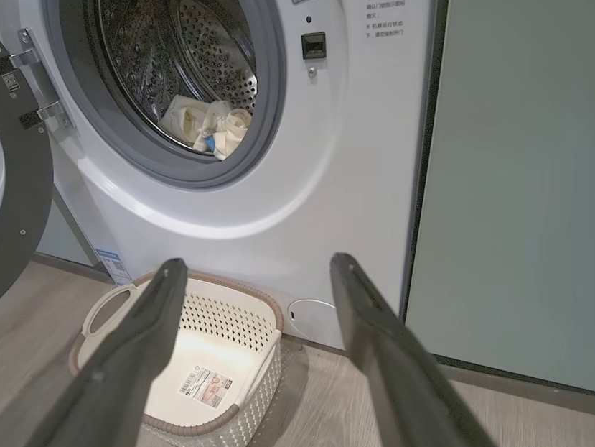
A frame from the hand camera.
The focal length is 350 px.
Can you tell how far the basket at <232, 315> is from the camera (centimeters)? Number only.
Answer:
59.1
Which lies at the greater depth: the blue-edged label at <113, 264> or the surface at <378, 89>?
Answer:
blue-edged label at <113, 264>
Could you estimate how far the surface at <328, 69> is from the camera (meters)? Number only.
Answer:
0.331
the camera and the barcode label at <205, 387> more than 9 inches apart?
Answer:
Yes
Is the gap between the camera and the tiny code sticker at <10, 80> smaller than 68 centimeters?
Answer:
Yes
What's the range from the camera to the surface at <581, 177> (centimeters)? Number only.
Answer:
30.7
